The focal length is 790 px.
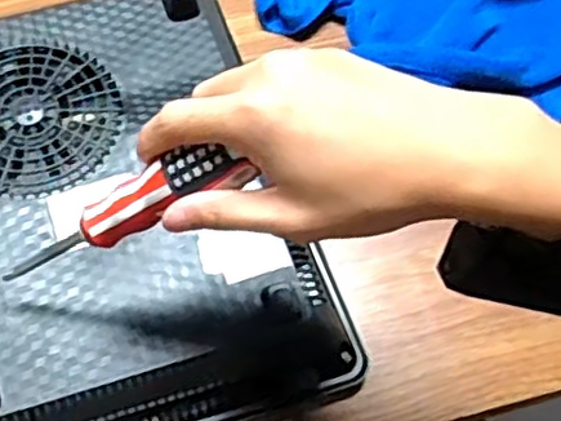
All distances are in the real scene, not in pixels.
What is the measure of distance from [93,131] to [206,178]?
0.19 m

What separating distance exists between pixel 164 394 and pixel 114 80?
0.22 m

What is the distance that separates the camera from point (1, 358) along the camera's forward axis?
43.9cm

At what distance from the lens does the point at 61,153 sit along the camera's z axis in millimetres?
506

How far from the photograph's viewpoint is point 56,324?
45.2 cm

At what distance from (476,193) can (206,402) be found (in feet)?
0.75

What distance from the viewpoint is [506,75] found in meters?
0.58

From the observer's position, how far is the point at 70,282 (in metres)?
0.46

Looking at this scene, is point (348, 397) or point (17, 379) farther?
point (348, 397)

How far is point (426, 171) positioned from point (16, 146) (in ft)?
0.97

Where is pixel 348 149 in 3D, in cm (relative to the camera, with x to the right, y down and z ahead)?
(2.7, -2.4, 31.8)

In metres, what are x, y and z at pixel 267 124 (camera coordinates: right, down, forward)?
(-0.005, -0.034, 0.318)

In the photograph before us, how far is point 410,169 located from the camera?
1.055 feet

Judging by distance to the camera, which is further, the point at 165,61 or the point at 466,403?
the point at 165,61

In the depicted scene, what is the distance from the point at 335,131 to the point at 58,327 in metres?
0.23

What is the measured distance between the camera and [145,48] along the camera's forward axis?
0.56 metres

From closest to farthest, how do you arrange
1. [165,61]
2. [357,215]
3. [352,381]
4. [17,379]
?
[357,215] < [17,379] < [352,381] < [165,61]

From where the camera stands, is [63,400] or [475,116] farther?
[63,400]

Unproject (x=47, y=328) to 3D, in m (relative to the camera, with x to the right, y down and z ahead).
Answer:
(-0.136, 0.069, 0.451)

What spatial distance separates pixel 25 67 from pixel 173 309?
0.20 metres

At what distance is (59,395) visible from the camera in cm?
43.6

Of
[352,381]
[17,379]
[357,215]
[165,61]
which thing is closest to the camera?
[357,215]

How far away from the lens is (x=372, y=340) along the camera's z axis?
0.52 m
